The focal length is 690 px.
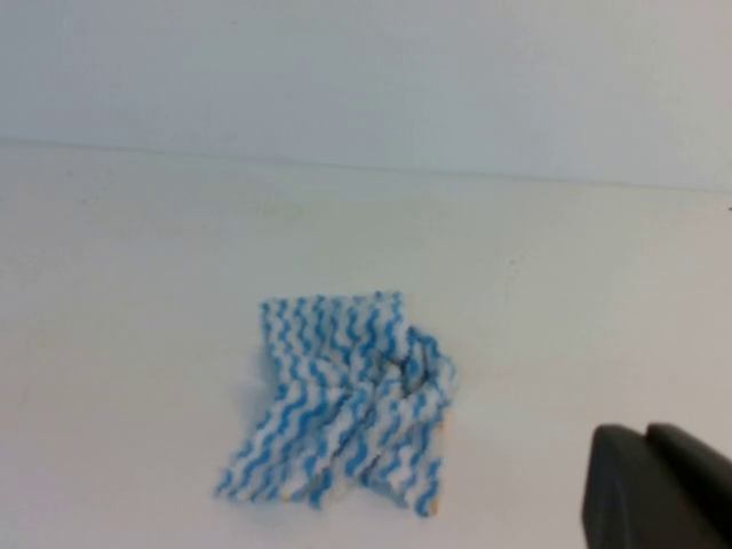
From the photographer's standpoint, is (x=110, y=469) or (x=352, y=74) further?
(x=352, y=74)

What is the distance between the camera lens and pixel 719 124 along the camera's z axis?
567mm

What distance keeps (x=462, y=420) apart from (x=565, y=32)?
309 mm

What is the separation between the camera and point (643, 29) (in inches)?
20.58

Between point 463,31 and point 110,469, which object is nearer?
point 110,469

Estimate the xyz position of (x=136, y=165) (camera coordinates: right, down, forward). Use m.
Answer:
(-0.208, -0.111, 0.657)

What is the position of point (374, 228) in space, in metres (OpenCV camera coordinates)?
(0.015, -0.046, 0.587)

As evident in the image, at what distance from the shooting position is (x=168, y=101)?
2.085 feet

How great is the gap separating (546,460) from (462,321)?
122 millimetres

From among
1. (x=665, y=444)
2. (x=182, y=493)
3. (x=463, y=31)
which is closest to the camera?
(x=665, y=444)

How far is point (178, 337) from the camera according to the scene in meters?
0.492

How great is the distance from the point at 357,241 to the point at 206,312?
0.140 meters

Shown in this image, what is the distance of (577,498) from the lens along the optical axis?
1.321 ft

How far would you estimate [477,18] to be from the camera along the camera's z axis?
53.8 cm

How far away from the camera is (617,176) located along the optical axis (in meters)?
0.618

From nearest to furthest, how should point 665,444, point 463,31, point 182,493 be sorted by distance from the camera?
point 665,444 → point 182,493 → point 463,31

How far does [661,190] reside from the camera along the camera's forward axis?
2.053 feet

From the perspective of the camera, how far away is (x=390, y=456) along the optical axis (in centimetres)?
41.6

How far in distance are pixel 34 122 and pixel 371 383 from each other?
44.9 centimetres

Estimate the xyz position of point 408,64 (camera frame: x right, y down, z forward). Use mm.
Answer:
(43, -180, 573)

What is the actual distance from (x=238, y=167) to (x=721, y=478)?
597mm

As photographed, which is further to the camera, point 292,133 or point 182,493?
point 292,133

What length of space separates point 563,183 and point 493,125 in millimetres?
90
